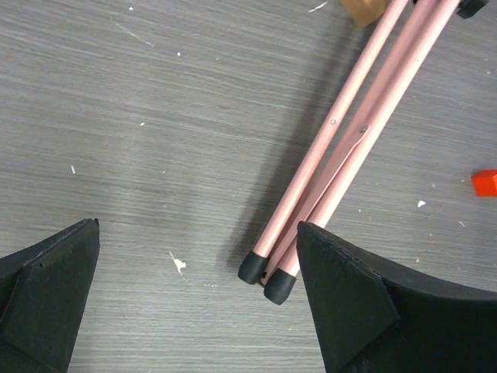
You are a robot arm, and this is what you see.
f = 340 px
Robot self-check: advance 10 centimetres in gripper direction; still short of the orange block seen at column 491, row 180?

Yes.

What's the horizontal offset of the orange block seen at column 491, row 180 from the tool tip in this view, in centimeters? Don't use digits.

Thirty-three centimetres to the right.

